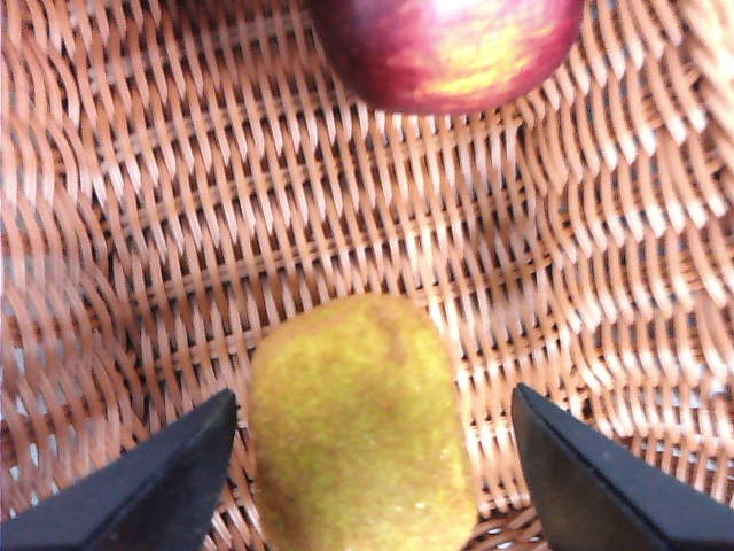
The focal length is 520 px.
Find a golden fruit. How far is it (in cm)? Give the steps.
Pixel: (361, 426)
Edges: (253, 438), (460, 417)
Apparent size = √((460 − 253)² + (438 − 417)²) = 208 px
True size ≈ 4.7 cm
Distance from the camera = focal length × true size ÷ apparent size = 520 × 4.7 ÷ 208 = 11.8 cm
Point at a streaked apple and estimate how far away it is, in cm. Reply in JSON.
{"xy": [447, 47], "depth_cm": 11.6}
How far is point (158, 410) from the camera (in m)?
0.156
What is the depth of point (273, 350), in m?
0.119
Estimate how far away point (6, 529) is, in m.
0.070
